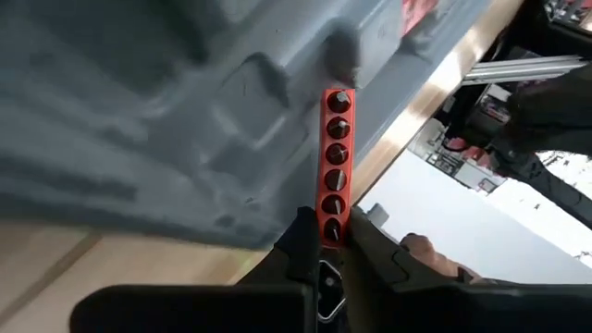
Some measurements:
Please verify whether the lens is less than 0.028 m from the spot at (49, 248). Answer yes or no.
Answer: no
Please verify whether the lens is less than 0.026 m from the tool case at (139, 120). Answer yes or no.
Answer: no
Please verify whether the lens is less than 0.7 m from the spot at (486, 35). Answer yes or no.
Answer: yes
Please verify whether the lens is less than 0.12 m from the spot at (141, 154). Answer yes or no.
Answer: yes
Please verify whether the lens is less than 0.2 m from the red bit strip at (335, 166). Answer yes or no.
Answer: yes
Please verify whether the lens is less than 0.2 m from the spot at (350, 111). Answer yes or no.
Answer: yes
